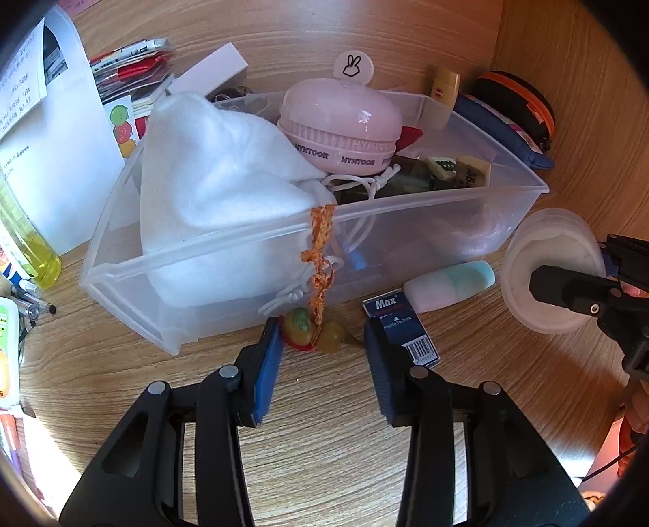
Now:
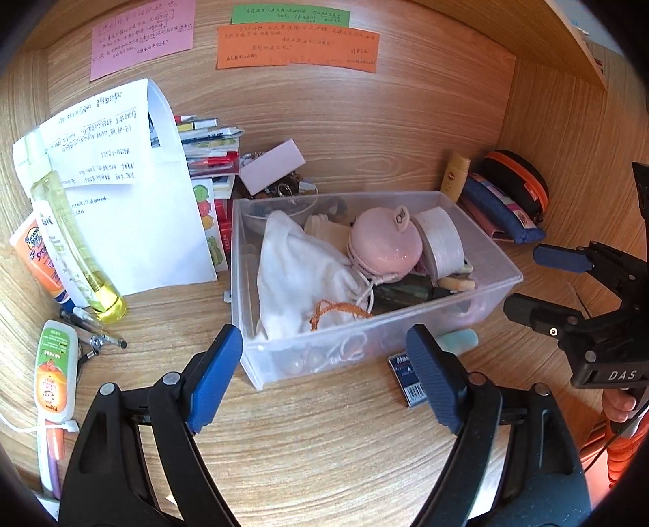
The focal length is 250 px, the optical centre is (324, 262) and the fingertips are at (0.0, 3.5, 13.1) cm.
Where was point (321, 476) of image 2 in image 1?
[261, 488]
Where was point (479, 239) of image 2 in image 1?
[484, 142]
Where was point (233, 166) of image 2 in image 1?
[154, 75]
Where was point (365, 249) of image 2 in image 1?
[305, 114]
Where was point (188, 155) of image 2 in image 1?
[98, 72]
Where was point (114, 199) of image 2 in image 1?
[34, 145]
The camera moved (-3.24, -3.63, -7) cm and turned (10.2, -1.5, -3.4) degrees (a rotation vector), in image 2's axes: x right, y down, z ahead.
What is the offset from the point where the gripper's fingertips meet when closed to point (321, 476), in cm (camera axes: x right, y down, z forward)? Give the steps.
Same point in image 1: (261, 488)
Lens distortion: significant, but it mostly cancels in the depth
Corrected for the turn = (261, 488) rotated by (-10.2, 1.5, 3.4) degrees = (238, 578)
Shift in y = 578 − 476 = 102 px
Pixels from centre = 578 − 262 = 316 px
Depth = (focal length × move down − pixels from centre × move ahead) / shift = (250 × (-3.63) − 316 × (-7)) / 102 = (-907.5 − (-2212)) / 102 = 1304.5 / 102 = 12.8 cm
Right of the camera ≈ -0.2 cm
Down from the camera ≈ 15.2 cm
From the fingertips = (right, down, depth) − fingertips = (-0.2, 15.2, 12.8) − (0.0, 3.5, 13.1) = (-0.2, 11.7, -0.3) cm
Between the fingers? no
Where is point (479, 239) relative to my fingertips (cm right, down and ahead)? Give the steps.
Same point in image 1: (484, 142)
Lens distortion: too large to triangulate
Estimated depth ≈ 24.2 cm
Right of the camera ≈ 17.4 cm
Down from the camera ≈ -2.6 cm
From the fingertips = (right, down, depth) − fingertips = (17.4, -2.6, 24.2) − (0.0, 3.5, 13.1) = (17.4, -6.1, 11.1) cm
Between the fingers? no
